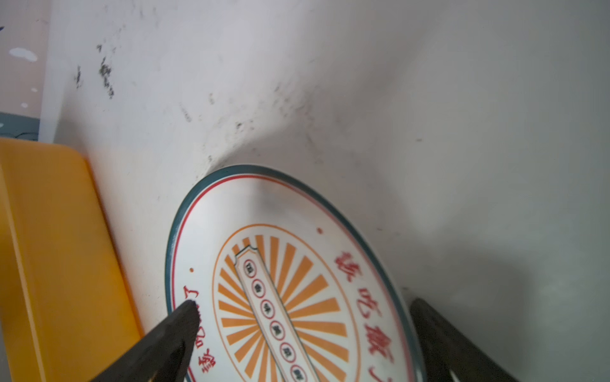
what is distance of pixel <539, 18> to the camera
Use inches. 2.7 in
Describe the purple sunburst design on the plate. The sunburst on the plate is orange, not purple, with rays spreading out around a strip of circular motifs.
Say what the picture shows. A close-up shows a white plate with an orange sunburst and red characters between dark gripper fingers on a pale, scuffed surface, with a yellow-orange object at the left.
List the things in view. Decorated plate, yellow-orange object, dark gripper fingers, scuffed pale surface
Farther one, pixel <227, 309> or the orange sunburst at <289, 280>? pixel <227, 309>
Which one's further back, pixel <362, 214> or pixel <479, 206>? pixel <362, 214>
